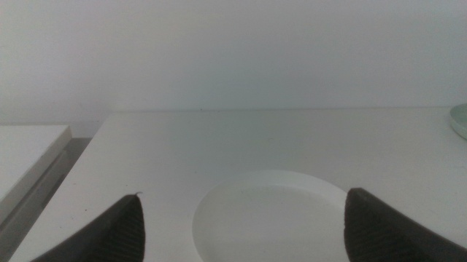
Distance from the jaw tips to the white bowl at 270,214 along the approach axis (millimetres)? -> 223 mm
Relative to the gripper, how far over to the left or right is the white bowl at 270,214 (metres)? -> right: 0.039 m
